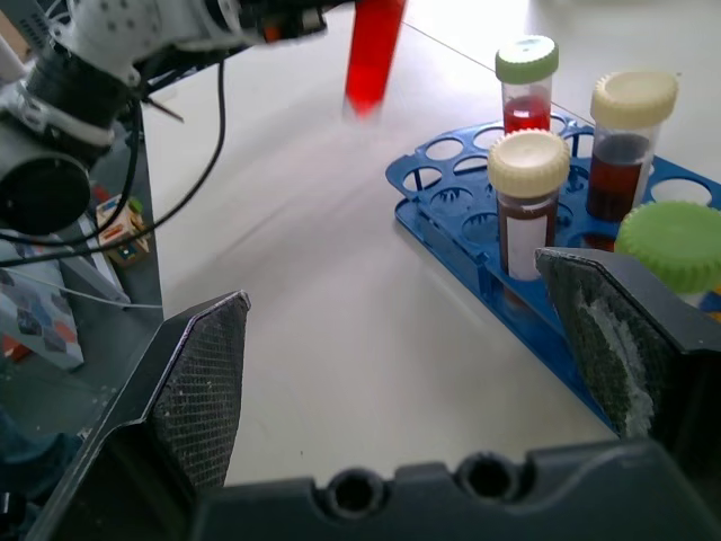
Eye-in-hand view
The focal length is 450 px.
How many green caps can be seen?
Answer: Two green caps can be seen.
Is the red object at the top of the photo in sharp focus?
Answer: No, the red object looks blurred, especially at its lower end.
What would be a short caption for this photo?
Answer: Robot gripper beside a rack of capped tubes
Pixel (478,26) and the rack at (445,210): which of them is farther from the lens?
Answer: Pixel (478,26)
